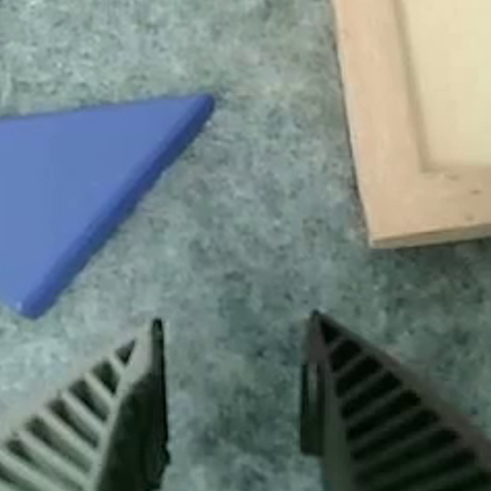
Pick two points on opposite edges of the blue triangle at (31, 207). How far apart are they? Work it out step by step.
Real size ≈ 3.2 cm
Opposite edges: (20, 116), (45, 307)
Apparent size = √((45 - 20)² + (307 - 116)²) = 193 px
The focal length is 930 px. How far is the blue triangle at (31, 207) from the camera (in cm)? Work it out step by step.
Distance from the camera = focal length · real size / apparent size = 930 · 3.2 / 193 = 15.4 cm
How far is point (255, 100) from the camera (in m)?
0.165
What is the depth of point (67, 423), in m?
0.109
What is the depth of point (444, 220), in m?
0.149
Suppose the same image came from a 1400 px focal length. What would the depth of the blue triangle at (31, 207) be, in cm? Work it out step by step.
Distance from the camera = focal length · real size / apparent size = 1400 · 3.2 / 193 = 23.2 cm
